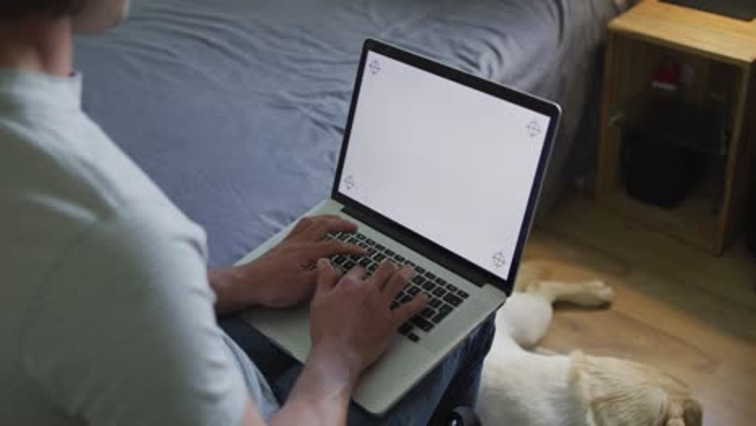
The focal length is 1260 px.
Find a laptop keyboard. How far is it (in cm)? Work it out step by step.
Position in the image: (415, 286)
Opposite edges: (330, 234), (448, 315)
Span in the image = √((448 - 330)² + (315 - 234)²) = 143 px
Physical span ≈ 17.7 cm
Distance = focal length × physical span / span in the image = 1260 × 17.7 / 143 = 156.0 cm
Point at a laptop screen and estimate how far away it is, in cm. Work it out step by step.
Position in the image: (443, 160)
Opposite edges: (359, 89), (520, 226)
Span in the image = √((520 - 359)² + (226 - 89)²) = 211 px
Physical span ≈ 27.4 cm
Distance = focal length × physical span / span in the image = 1260 × 27.4 / 211 = 163.6 cm
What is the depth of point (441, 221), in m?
1.625
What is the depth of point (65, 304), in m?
1.077
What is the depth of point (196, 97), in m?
2.082
